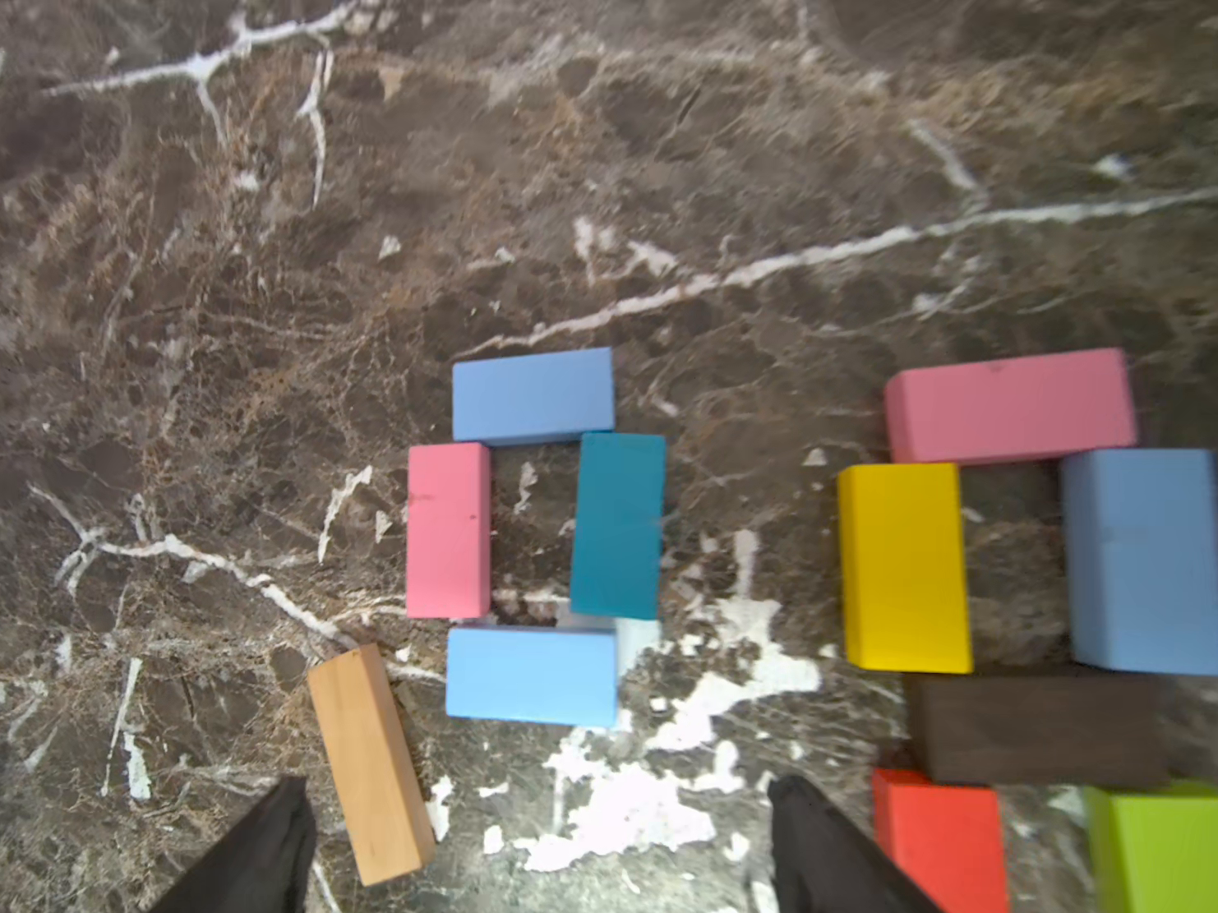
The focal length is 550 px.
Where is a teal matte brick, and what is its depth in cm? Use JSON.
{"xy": [617, 549], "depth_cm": 19.2}
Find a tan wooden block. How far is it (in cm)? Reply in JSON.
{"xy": [354, 703], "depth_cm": 20.5}
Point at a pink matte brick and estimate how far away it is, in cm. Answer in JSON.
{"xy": [1028, 408], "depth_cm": 17.1}
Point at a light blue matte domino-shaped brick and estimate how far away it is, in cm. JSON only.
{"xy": [1148, 604], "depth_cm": 15.9}
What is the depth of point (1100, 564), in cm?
16.2
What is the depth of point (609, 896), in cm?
19.3
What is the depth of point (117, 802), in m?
0.237
